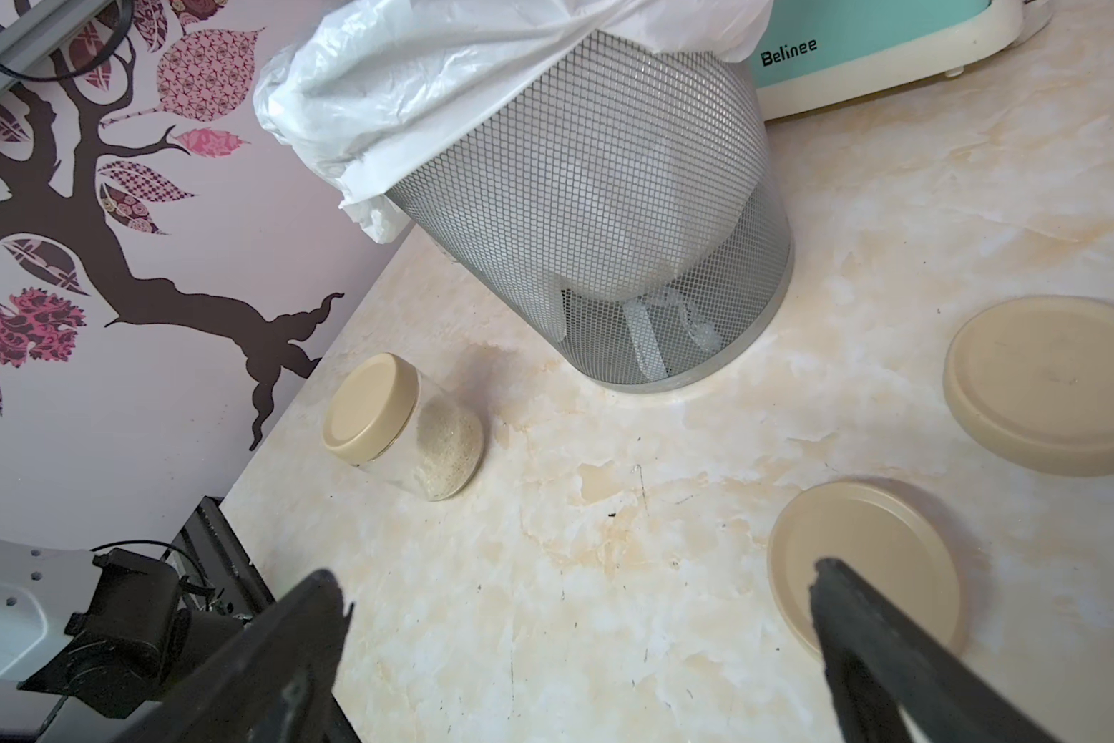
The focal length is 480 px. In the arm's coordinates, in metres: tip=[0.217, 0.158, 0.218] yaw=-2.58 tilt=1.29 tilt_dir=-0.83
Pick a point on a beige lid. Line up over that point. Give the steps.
Beige lid: pixel (1059, 376)
Where the gripper would land: (814, 732)
Offset right in the picture ≈ 0.155 m
Offset up in the picture ≈ 0.115 m
Picture right, in the arm's axes = (cos(yaw), sin(yaw)) = (cos(-2.58), sin(-2.58)) = (-0.846, -0.533)
Picture up, in the arm's axes = (-sin(yaw), cos(yaw)) = (0.533, -0.846)
Move = offset right · picture right + offset up · picture up = 0.155 · (-0.846, -0.533) + 0.115 · (0.533, -0.846) = (-0.070, -0.180) m
Goal = tip + move = (0.217, 0.158) + (-0.070, -0.180) = (0.147, -0.022) m
Length of the move = √((-0.070)² + (-0.180)²) = 0.193 m
Lined up before moving (within 0.02 m)? 0.193 ≥ 0.02, so no
